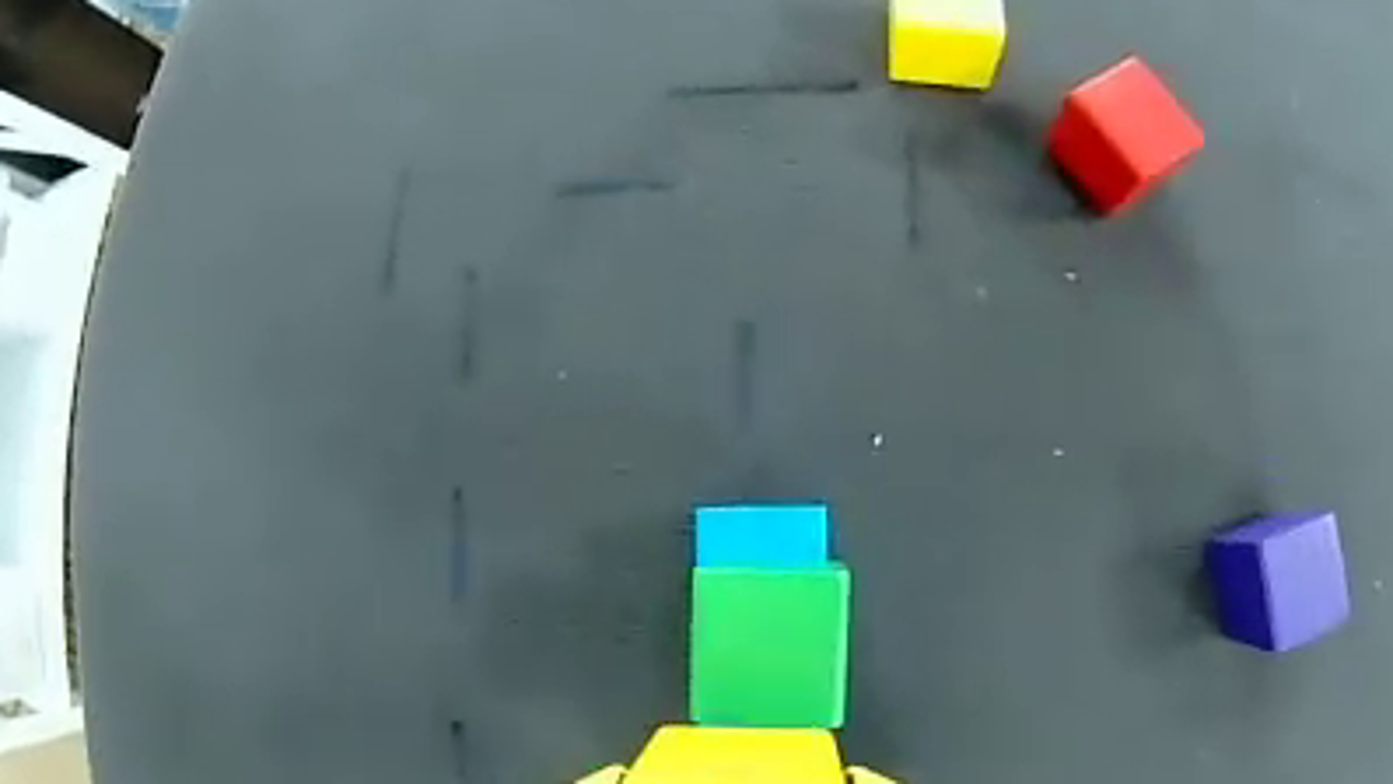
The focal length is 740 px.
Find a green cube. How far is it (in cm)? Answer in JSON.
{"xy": [764, 624], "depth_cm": 13.8}
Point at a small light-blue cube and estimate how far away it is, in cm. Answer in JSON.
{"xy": [736, 537], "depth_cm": 16.8}
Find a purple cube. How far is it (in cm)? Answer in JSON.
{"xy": [1279, 568], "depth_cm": 15.0}
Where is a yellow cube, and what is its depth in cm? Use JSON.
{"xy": [946, 1], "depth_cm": 16.3}
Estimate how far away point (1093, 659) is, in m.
0.185
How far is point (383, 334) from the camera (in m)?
0.212
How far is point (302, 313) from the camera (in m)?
0.216
